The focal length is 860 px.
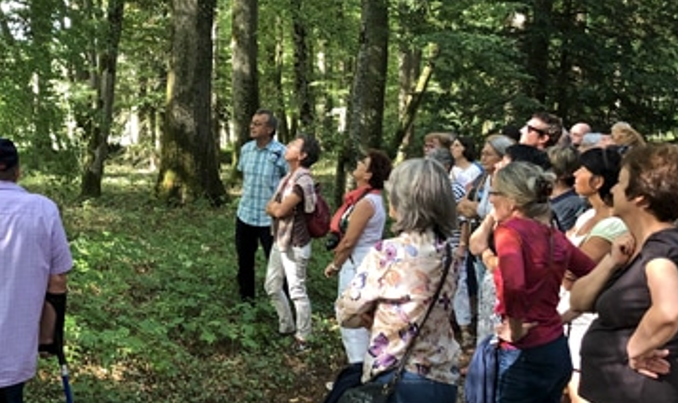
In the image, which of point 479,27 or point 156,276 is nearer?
point 156,276

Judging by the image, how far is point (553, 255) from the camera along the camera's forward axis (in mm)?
4251

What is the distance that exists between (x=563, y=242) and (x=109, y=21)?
14.4m

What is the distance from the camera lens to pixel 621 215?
12.8ft

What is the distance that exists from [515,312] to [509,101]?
1272 centimetres

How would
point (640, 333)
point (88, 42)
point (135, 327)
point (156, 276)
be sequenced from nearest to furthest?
point (640, 333) → point (135, 327) → point (156, 276) → point (88, 42)

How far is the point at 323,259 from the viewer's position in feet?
40.8

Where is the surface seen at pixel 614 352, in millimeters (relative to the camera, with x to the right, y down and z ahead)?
(1145, 640, 3713)

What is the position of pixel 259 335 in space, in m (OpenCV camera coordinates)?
(-0.82, 1.37, 8.70)

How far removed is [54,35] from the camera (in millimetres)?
14906

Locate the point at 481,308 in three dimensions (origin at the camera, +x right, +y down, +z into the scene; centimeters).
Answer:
(113, 87, 703)

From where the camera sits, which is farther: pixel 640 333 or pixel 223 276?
pixel 223 276

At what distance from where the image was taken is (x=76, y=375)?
6.76 m

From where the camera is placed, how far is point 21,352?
4.31 meters

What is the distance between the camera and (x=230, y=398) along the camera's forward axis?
7.15m

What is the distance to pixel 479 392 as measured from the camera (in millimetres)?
4335

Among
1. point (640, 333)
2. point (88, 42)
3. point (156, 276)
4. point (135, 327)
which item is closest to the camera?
point (640, 333)

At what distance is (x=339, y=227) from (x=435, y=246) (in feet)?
11.9

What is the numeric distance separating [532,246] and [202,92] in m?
11.2

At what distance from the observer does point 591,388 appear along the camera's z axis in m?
3.76

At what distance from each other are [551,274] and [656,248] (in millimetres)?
640

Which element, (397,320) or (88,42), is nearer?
(397,320)

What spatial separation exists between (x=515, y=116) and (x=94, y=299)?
9.97m
